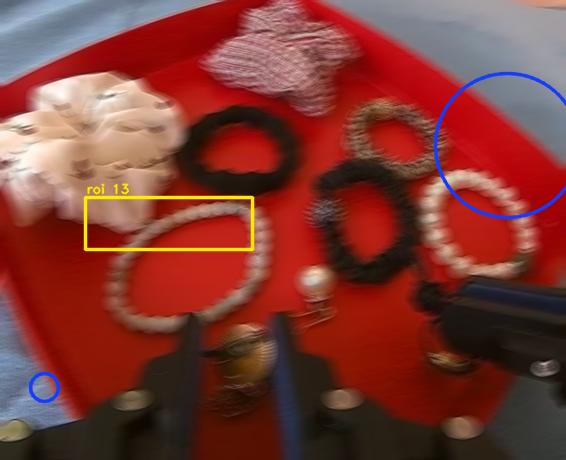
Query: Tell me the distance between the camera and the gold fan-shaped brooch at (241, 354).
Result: About 12.2 cm.
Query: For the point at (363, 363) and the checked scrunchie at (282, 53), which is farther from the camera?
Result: The checked scrunchie at (282, 53).
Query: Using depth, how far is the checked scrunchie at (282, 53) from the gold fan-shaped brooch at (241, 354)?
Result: About 14.4 cm.
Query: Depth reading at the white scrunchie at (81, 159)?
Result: About 12.1 cm.
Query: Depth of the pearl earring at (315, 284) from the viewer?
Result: About 14.3 cm.
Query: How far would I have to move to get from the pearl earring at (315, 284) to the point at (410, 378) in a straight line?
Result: About 5.2 cm.
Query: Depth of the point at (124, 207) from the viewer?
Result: About 13.9 cm.
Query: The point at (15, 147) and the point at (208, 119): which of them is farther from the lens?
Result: The point at (208, 119).
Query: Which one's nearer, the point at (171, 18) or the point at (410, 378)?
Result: The point at (410, 378).
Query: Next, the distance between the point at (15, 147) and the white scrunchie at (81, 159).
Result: About 2.7 cm.
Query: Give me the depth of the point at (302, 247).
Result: About 16.1 cm.
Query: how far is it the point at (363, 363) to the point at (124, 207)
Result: About 10.7 cm.
